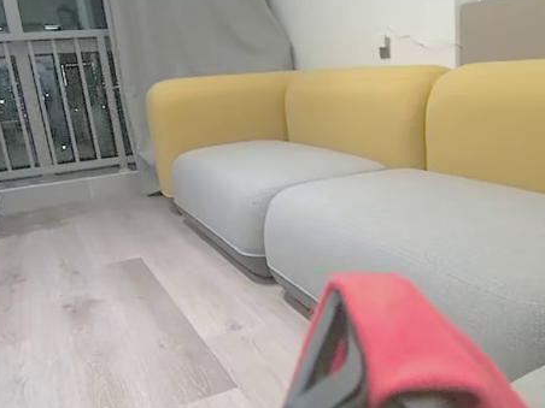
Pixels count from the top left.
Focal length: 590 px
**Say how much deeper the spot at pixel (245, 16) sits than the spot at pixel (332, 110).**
Roughly 1.14m

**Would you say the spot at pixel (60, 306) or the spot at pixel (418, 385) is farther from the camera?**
The spot at pixel (60, 306)

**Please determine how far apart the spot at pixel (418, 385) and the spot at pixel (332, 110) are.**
Roughly 2.61m

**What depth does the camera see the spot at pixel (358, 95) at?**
Roughly 2.39m

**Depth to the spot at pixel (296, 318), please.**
Roughly 1.74m

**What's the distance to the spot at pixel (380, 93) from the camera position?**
Roughly 2.23m

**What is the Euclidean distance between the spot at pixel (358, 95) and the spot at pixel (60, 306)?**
Roughly 1.33m

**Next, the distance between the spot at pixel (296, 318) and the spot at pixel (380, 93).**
Roughly 0.97m

